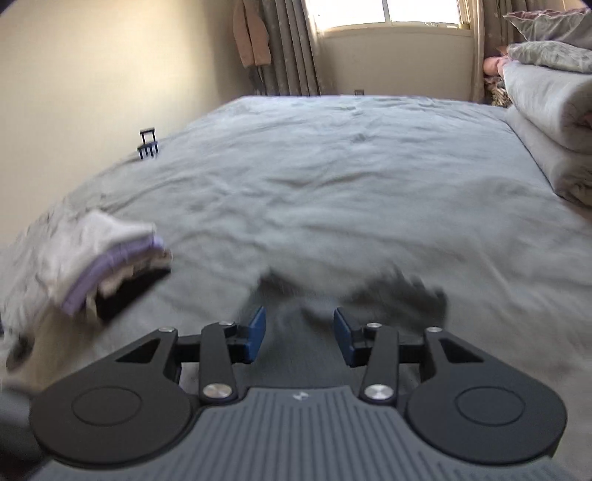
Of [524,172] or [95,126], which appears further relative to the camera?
[95,126]

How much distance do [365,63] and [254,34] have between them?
97.9 cm

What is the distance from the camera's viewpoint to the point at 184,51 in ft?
5.360

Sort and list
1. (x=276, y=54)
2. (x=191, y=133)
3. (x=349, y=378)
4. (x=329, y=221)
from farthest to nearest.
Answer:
(x=276, y=54), (x=191, y=133), (x=329, y=221), (x=349, y=378)

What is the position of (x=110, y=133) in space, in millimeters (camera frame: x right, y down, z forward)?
(-1246, -743, 1390)

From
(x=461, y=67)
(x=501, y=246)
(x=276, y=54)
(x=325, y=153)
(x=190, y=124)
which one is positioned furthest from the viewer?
(x=276, y=54)

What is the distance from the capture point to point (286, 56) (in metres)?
1.980

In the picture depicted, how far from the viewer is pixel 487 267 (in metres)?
0.255

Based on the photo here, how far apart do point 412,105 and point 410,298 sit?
39.10 inches

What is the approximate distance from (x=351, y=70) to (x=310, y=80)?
367 millimetres

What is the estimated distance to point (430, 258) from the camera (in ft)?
0.933

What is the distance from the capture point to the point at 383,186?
1.408ft

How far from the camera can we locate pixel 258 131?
2.799 feet

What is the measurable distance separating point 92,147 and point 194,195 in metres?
1.455

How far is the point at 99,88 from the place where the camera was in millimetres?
1207

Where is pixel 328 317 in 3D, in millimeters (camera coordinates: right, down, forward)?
(26, 64, 239)

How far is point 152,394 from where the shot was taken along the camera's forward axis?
0.166ft

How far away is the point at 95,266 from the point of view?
10.37 inches

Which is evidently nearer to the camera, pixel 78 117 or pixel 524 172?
pixel 524 172

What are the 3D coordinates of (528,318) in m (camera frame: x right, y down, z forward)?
(0.225, 0.071, 0.192)

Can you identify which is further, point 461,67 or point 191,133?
point 461,67

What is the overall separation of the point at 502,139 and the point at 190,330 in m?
0.827

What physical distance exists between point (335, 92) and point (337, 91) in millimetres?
22
